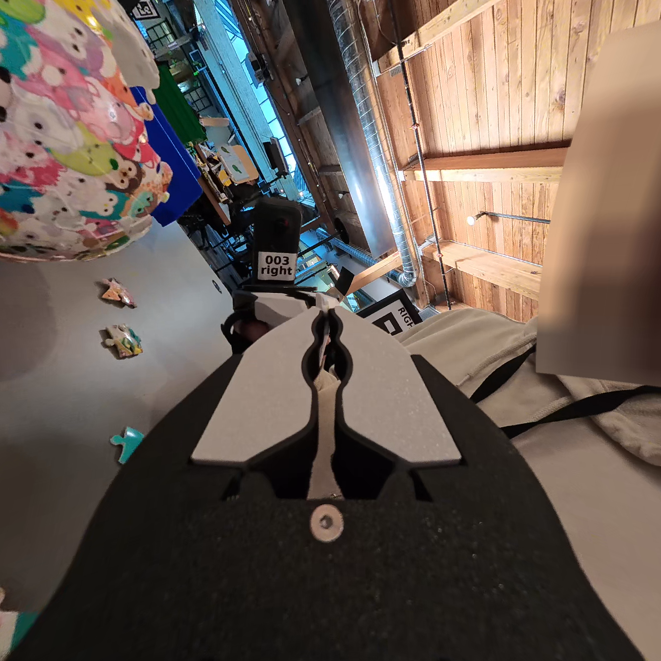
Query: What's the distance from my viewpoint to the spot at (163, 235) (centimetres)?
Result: 46.4 centimetres
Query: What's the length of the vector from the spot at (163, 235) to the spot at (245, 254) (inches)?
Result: 183.9 inches
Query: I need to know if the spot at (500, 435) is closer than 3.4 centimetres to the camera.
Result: no
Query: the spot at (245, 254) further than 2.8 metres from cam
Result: yes
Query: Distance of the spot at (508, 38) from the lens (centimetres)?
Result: 232.1 centimetres
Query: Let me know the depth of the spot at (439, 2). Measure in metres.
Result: 2.668 metres
